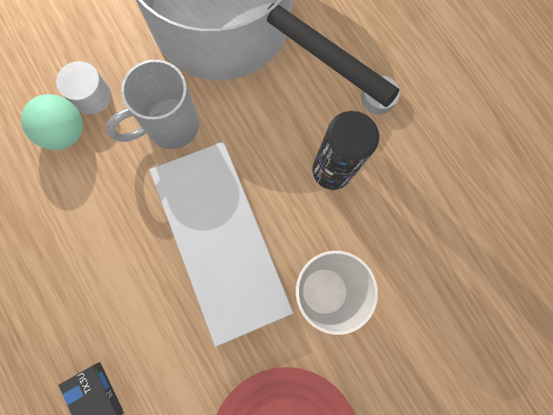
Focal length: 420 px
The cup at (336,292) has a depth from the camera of 51.8 centimeters.
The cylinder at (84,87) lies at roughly 51.6 centimeters from the camera.
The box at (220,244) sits 50.3 centimeters from the camera.
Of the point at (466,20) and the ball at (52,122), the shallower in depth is the ball at (52,122).
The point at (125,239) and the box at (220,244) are 12.4 centimeters apart.
